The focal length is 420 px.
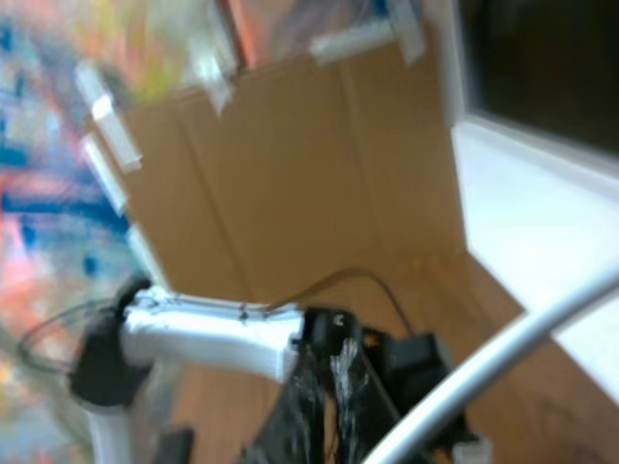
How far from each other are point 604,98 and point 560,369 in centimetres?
46.2

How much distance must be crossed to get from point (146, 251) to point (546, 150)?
0.950 meters

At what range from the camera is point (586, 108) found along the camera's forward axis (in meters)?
0.631

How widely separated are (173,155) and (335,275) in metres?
0.529

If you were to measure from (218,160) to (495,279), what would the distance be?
727mm

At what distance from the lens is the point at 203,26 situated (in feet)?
2.925

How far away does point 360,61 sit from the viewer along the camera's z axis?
3.071ft

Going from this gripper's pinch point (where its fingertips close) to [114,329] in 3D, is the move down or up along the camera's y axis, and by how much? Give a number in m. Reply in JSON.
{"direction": "down", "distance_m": 0.057}

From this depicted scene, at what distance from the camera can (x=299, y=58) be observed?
92.7cm

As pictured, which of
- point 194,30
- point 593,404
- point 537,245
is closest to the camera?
point 593,404

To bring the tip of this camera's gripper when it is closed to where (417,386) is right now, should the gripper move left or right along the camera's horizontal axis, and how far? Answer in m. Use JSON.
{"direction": "right", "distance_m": 0.105}

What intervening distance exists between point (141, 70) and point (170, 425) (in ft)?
2.519

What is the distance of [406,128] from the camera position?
1006 millimetres

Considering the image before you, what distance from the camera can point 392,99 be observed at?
976 mm

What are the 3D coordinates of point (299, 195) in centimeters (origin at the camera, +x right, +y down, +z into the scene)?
(-2.3, -9.3, 106.7)

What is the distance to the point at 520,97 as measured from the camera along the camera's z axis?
79.1 cm

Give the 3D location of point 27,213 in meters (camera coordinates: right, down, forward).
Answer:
(-0.690, -0.046, 1.044)

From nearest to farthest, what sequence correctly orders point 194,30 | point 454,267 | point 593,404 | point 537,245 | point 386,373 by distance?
1. point 386,373
2. point 593,404
3. point 537,245
4. point 194,30
5. point 454,267

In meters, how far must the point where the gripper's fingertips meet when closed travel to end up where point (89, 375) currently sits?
0.404

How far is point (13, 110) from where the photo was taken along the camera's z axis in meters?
0.941

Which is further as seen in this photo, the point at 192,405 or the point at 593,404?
the point at 192,405

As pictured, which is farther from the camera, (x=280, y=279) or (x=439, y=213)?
(x=280, y=279)

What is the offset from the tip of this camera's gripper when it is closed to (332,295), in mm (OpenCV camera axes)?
(59, 139, 1042)

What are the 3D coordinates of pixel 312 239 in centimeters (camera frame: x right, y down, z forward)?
(1.0, 1.9, 112.6)

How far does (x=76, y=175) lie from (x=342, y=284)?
0.721 meters

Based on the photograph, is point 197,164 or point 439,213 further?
point 439,213

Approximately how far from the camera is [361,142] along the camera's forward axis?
3.329 feet
